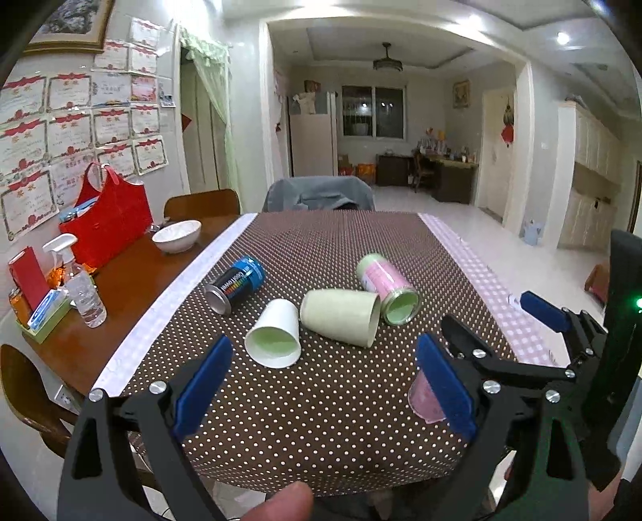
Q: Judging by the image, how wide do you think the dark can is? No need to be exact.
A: About 6 centimeters
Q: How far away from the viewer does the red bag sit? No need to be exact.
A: About 69 centimeters
